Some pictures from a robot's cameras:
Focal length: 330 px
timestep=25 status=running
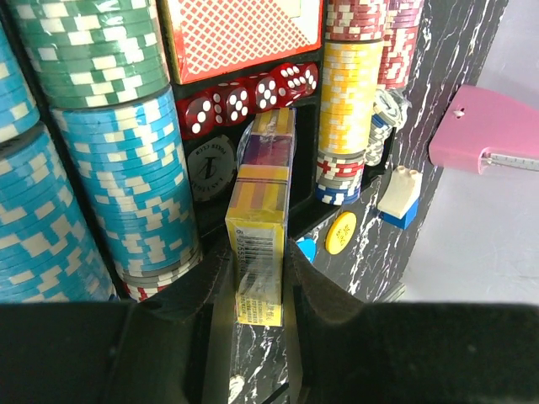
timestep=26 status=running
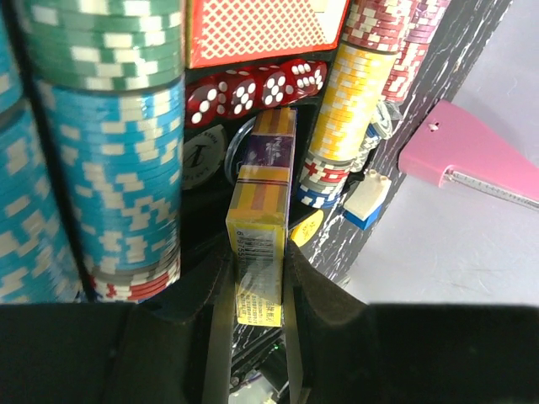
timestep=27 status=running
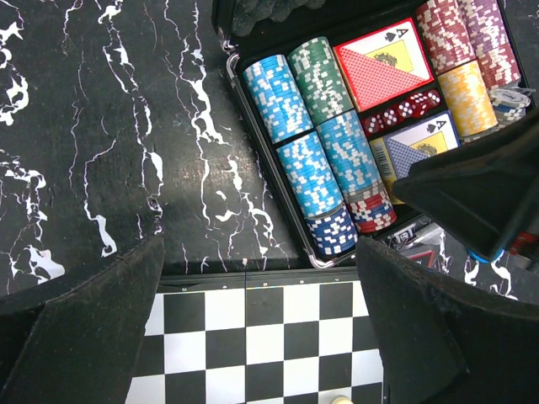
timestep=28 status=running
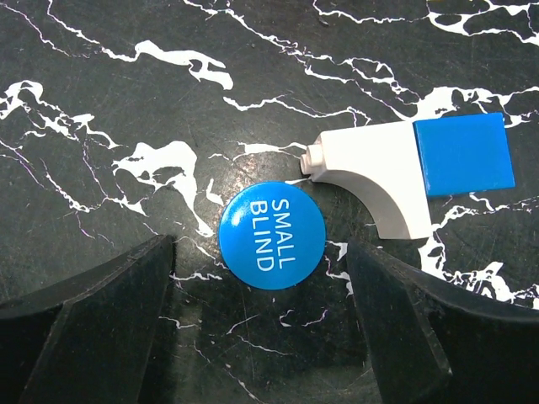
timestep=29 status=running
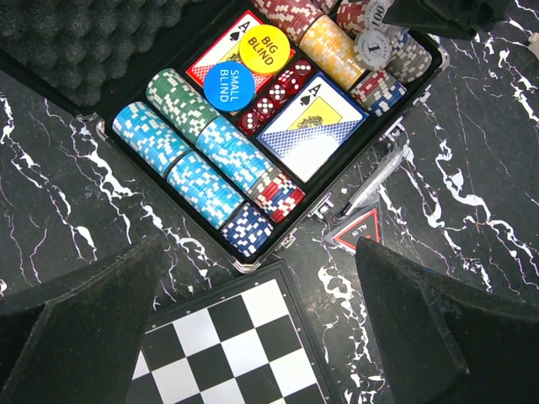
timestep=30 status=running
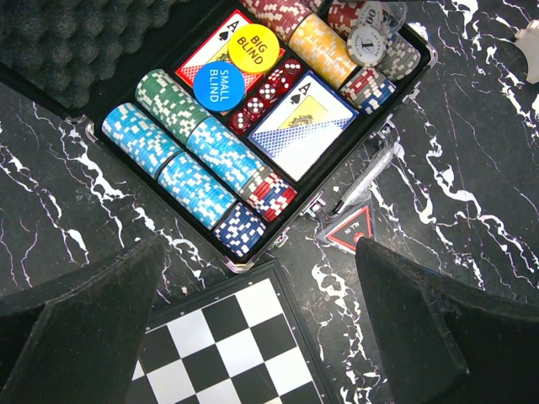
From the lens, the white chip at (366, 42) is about 30.5 cm away.
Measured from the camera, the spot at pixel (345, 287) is 34.3 cm away.
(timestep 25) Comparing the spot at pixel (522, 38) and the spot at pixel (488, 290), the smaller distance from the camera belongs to the spot at pixel (522, 38).
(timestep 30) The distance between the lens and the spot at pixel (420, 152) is 35.6 cm.
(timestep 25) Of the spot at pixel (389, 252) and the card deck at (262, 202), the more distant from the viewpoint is the spot at pixel (389, 252).
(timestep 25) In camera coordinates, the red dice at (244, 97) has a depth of 15.7 cm.
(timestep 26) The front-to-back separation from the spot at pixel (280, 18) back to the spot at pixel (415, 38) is 6.4 cm.
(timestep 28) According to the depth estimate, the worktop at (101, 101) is 16.1 cm from the camera.
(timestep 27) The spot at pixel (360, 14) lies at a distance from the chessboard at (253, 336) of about 31.2 cm.
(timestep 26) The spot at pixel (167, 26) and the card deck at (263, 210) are 6.2 cm apart.
